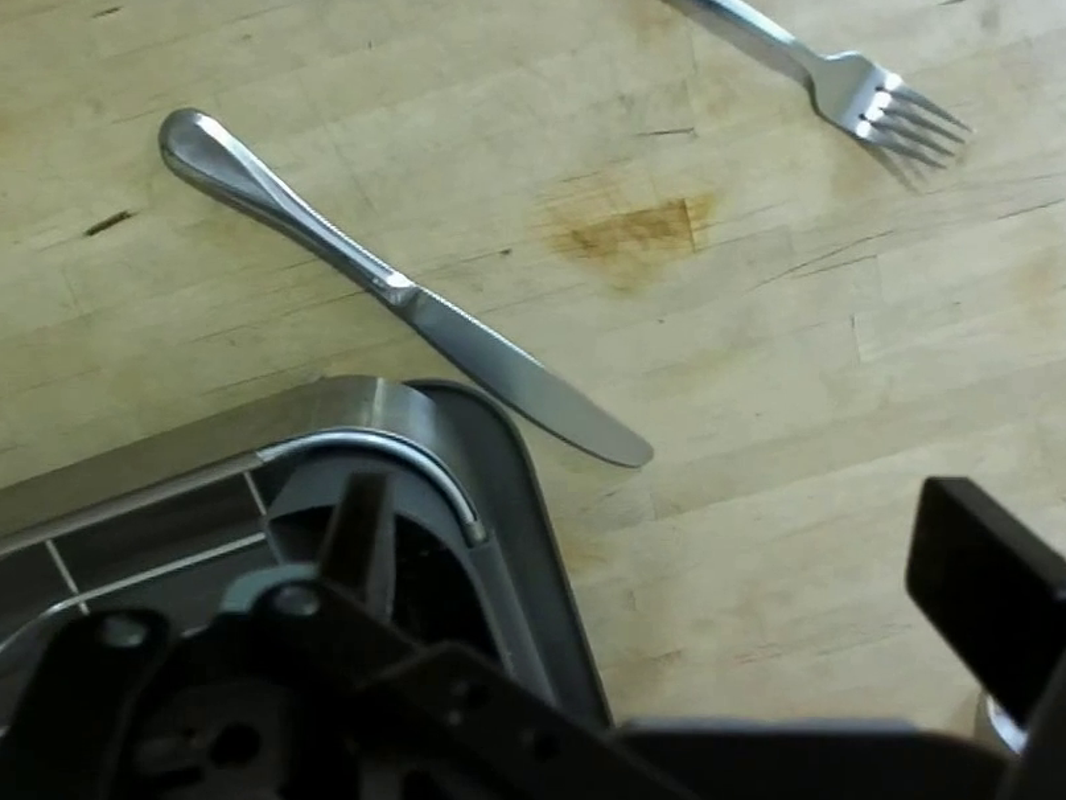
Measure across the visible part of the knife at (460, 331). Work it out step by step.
Actual size ≈ 24.9 cm
Edges: (162, 123), (647, 461)
Size in the image = √((647 − 162)² + (461 − 123)²) = 591 px
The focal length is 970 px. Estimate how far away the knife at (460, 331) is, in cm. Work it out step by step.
Distance = focal length × actual size ÷ size in the image = 970 × 24.9 ÷ 591 = 40.9 cm
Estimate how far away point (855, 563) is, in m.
0.457
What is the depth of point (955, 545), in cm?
14.5
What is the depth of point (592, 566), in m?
0.452
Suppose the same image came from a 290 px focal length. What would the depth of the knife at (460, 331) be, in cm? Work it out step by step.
Distance = focal length × actual size ÷ size in the image = 290 × 24.9 ÷ 591 = 12.2 cm
